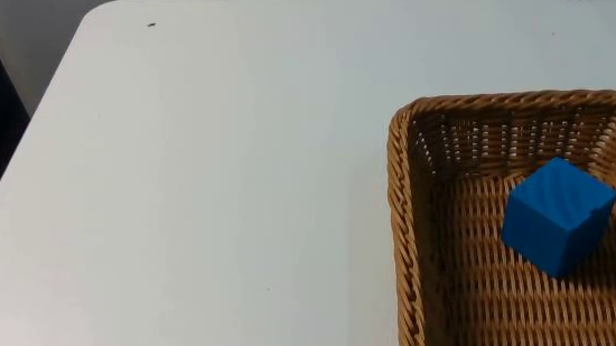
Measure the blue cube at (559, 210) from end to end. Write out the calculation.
True size ≈ 6.9 cm
Opposite edges: (529, 259), (583, 172)
Size in pixels = √((583 − 529)² + (259 − 172)²) = 102 px
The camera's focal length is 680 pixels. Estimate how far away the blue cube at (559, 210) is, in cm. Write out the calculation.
Depth = focal length × true size / size in pixels = 680 × 6.9 / 102 = 46.0 cm
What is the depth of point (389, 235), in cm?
52.5
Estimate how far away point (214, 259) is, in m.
0.521
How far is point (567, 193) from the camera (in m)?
0.456
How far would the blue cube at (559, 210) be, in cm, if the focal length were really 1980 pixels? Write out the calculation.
Depth = focal length × true size / size in pixels = 1980 × 6.9 / 102 = 133.9 cm
